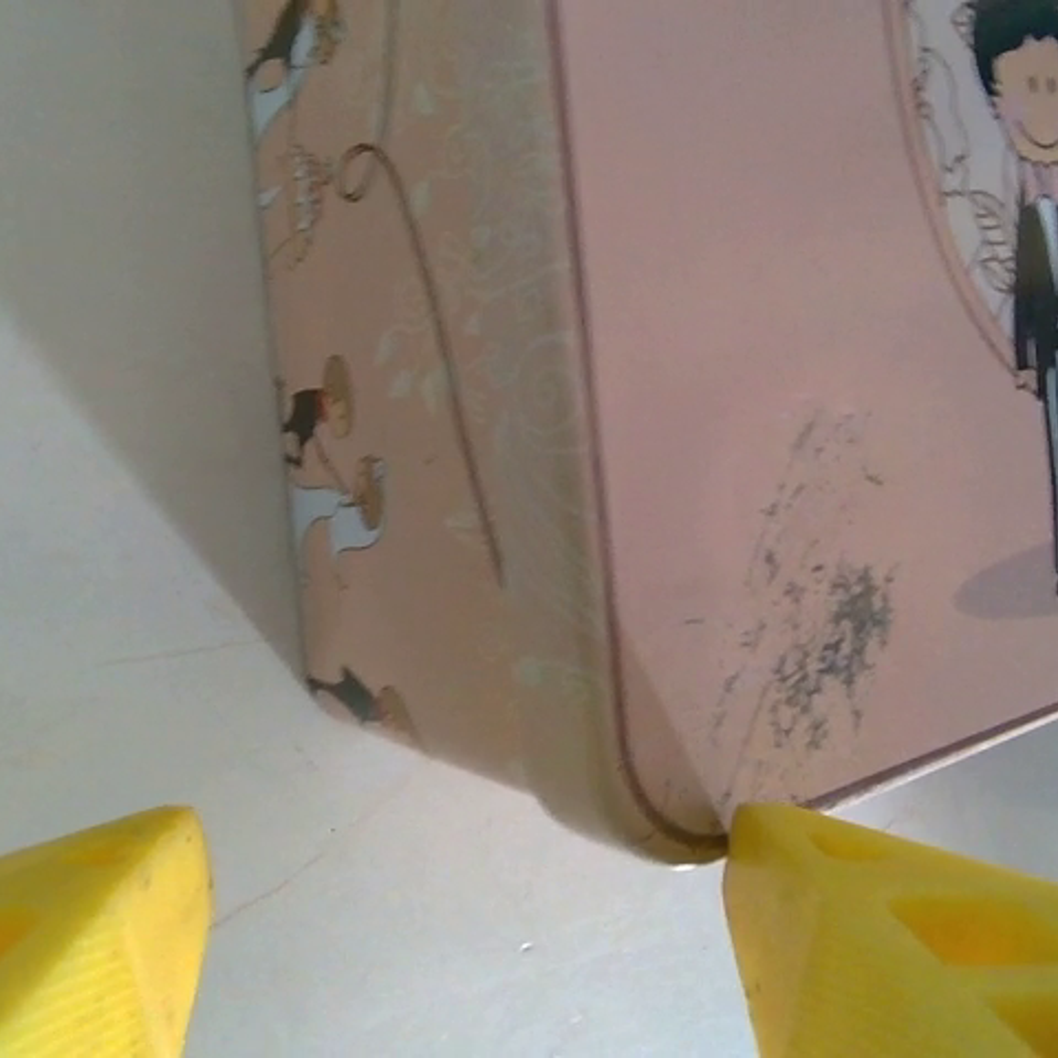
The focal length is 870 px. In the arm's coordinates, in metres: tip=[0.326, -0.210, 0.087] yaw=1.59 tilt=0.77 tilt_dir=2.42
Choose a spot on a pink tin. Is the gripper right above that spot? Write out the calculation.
Pink tin: pixel (781, 331)
Spot straight below the gripper: (250, 758)
Error right in the image: about 0.034 m
Error up in the image: about 0.058 m
Image right, in the arm's axes = (cos(yaw), sin(yaw)) = (cos(1.59), sin(1.59)) = (-0.019, 1.000)
Image up, in the arm's axes = (-sin(yaw), cos(yaw)) = (-1.000, -0.019)
Move = error right * image right + error up * image up = 0.034 * (-0.019, 1.000) + 0.058 * (-1.000, -0.019) = (-0.059, 0.033) m
New position = tip + move = (0.326, -0.210) + (-0.059, 0.033) = (0.267, -0.177) m
Distance to move = sqrt((-0.059)^2 + 0.033^2) = 0.068 m
Lined up (within 0.02 m)? 0.068 >= 0.02, so no
